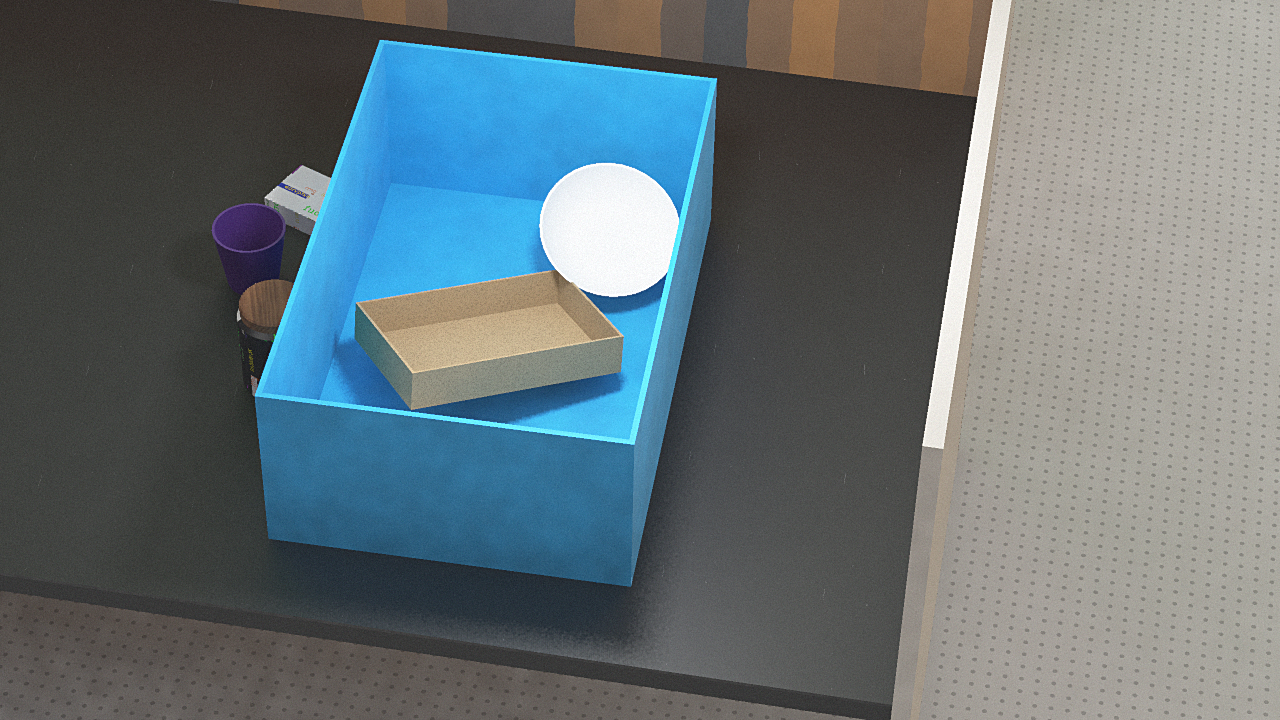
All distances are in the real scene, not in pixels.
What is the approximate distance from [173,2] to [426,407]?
82.3cm

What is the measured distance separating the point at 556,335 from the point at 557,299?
78 millimetres

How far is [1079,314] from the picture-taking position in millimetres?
4644

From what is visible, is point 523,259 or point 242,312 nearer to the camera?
point 242,312

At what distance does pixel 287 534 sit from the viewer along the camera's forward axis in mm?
3414

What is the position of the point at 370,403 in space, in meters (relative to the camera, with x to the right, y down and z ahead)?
(-0.306, 0.049, 3.570)

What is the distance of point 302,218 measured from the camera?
3761 mm

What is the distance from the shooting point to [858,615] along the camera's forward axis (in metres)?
3.359

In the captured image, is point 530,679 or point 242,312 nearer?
point 242,312

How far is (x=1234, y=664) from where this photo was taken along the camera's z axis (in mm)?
4168

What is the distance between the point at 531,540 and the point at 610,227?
0.502 m

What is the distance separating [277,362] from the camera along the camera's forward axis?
10.923ft

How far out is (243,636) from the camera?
4.172 meters

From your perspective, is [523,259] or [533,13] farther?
[533,13]

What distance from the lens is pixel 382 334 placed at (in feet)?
11.496

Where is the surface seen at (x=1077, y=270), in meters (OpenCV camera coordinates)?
(0.656, -0.134, 4.713)

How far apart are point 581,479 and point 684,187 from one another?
0.603 meters
